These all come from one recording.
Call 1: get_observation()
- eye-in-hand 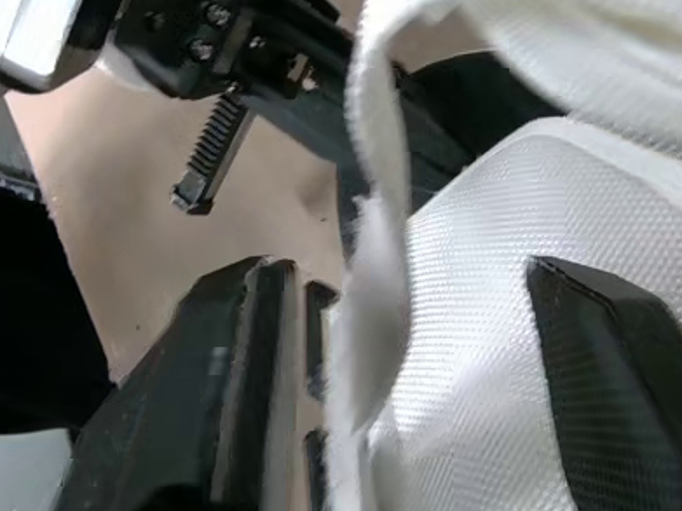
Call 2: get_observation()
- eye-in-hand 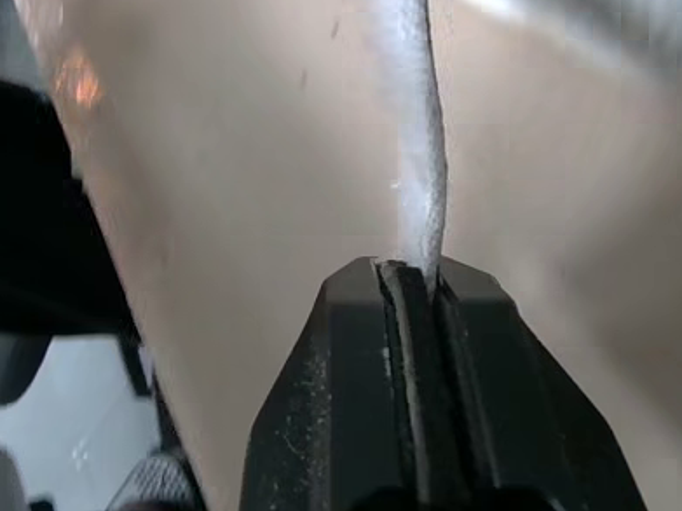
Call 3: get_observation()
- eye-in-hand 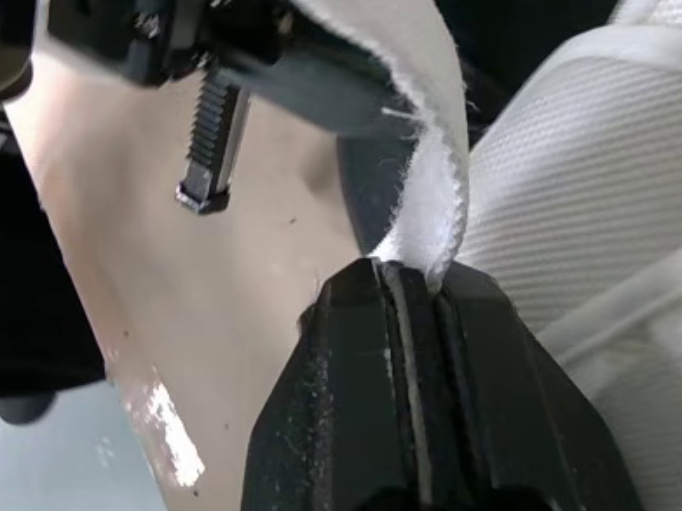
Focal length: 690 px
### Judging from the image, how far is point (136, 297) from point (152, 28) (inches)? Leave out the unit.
6.9

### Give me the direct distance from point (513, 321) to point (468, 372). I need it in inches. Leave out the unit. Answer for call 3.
0.4

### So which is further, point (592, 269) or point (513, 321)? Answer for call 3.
point (592, 269)

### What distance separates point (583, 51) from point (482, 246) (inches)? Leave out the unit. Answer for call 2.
1.6

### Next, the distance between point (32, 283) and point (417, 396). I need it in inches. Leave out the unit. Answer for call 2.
32.3

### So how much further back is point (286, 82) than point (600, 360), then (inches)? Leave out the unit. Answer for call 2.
2.7

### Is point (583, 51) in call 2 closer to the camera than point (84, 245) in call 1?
yes

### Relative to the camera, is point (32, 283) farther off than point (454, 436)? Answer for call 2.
yes

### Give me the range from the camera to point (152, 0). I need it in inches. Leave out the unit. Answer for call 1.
6.5

